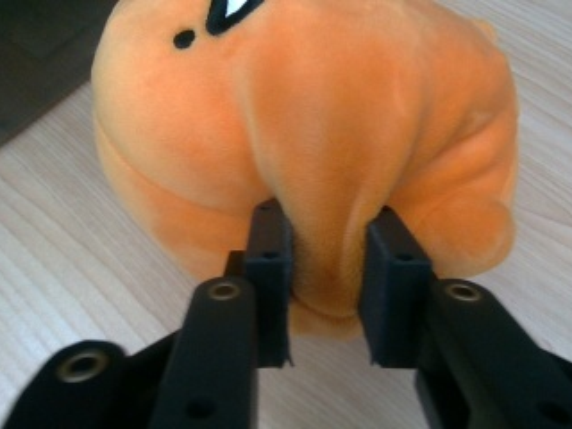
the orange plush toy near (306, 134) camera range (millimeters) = 90
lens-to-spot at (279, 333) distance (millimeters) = 79
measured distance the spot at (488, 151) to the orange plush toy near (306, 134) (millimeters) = 57
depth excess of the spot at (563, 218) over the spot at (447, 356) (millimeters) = 120
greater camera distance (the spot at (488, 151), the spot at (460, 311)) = spot at (488, 151)
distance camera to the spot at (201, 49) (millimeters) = 95
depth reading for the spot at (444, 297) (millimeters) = 71
